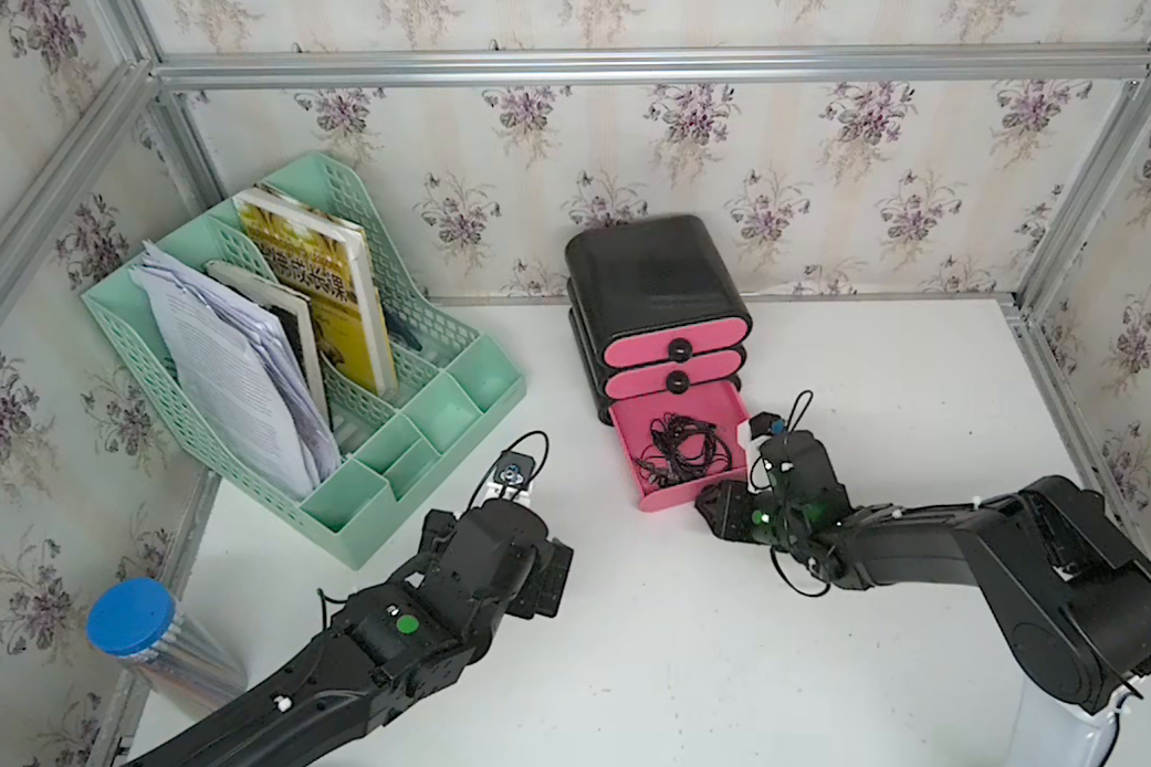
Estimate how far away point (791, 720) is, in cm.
85.3
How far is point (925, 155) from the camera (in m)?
1.095
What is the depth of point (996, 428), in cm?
108.5
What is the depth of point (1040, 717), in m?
0.573
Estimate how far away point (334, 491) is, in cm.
92.2
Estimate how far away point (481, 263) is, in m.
1.220
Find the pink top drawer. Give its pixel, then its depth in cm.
(676, 344), 96.9 cm
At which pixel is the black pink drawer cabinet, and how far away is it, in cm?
(656, 307), 97.9 cm
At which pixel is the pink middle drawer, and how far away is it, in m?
(677, 377), 1.014 m
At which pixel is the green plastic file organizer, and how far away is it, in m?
(399, 447), 0.991 m
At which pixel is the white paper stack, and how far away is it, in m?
(281, 426), 0.876 m
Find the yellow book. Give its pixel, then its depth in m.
(318, 254), 0.941 m
